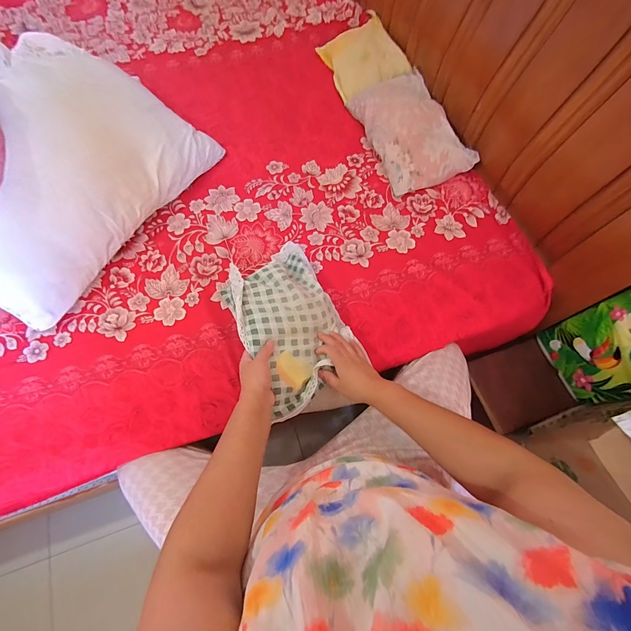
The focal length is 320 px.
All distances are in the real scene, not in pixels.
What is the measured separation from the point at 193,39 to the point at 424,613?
152.6cm

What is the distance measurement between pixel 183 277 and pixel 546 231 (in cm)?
86.7

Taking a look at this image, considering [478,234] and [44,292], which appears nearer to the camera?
[44,292]

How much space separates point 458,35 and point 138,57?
98.3cm

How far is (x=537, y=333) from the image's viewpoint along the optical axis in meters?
0.841

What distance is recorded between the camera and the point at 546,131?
0.678 m

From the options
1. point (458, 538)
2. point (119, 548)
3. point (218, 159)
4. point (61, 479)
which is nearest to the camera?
point (458, 538)

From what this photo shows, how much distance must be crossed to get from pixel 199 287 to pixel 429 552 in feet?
2.192

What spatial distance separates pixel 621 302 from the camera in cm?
62.3

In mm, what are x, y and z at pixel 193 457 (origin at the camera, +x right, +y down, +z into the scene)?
(-237, 277, 617)

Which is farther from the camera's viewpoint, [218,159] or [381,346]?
[218,159]

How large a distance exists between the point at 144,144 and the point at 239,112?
33.7cm

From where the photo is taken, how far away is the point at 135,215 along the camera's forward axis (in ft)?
2.433

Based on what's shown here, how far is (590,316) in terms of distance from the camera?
0.696m

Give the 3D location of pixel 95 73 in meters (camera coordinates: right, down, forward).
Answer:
(-0.509, -0.560, 0.733)

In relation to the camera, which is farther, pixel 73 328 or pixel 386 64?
pixel 386 64

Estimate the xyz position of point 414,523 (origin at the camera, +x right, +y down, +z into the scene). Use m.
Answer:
(0.084, 0.178, 0.271)

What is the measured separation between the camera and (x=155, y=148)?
753 millimetres

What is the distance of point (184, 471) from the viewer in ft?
1.898

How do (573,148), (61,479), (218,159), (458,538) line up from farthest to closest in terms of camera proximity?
(218,159) → (573,148) → (61,479) → (458,538)

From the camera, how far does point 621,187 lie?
23.21 inches

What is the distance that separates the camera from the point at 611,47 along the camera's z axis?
55.1 cm

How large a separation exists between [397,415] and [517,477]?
0.172 m
